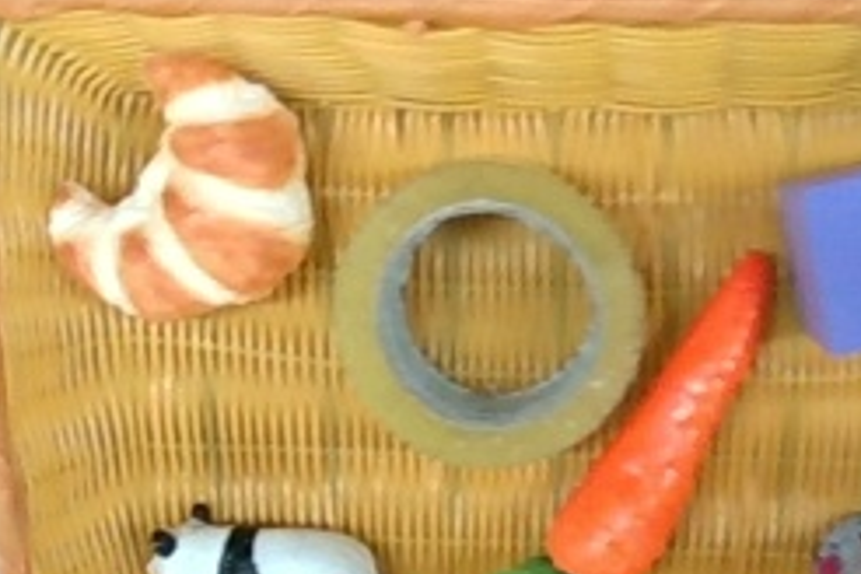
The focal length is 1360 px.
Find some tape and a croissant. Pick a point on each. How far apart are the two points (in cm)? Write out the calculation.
Tape: at (481, 428), depth ≈ 49.8 cm
Croissant: at (208, 229), depth ≈ 48.1 cm
Difference across the image ≈ 11.9 cm
Depth difference = 49.8 − 48.1 = 1.7 cm
Distance = √(difference across the image² + depth difference²) = √(11.9² + 1.7²) = 12.0 cm
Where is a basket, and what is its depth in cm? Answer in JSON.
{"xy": [673, 106], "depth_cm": 51.6}
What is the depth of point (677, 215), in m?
0.53
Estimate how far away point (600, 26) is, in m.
0.46
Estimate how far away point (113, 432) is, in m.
0.54
